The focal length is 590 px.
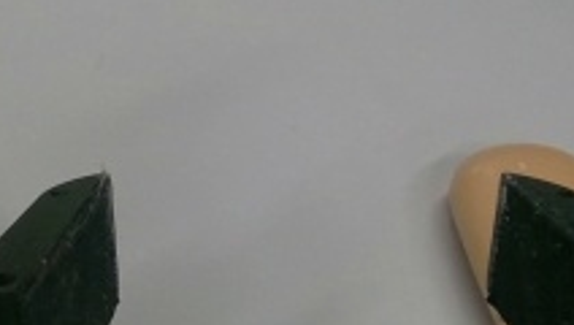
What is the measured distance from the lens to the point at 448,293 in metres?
0.191

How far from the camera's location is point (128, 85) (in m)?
0.225

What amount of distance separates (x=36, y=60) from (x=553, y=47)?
22.3cm

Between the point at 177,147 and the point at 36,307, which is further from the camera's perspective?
the point at 177,147

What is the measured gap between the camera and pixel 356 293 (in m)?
0.186

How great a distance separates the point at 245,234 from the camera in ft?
0.633

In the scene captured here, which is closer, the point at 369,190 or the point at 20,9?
the point at 369,190

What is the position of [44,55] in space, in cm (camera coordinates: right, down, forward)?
(-9.7, -4.3, 22.8)

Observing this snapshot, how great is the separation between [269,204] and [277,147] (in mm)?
25

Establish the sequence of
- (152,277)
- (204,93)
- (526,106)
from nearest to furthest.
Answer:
(152,277) < (204,93) < (526,106)

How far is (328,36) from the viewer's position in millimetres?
258

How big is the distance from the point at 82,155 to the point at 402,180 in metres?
0.114

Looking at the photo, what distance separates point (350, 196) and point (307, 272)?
1.35 inches

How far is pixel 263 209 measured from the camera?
7.87 inches

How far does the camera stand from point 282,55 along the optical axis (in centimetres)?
24.7

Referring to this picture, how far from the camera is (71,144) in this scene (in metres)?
0.204

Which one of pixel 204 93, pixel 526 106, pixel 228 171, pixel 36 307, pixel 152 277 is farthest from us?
pixel 526 106

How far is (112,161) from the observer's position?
202mm

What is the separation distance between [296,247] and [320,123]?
56 millimetres

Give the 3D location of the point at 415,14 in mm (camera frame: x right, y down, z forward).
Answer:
(58, -67, 274)

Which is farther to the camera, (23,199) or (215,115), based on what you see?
(215,115)

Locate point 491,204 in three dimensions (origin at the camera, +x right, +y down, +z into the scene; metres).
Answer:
(0.064, 0.013, 0.192)
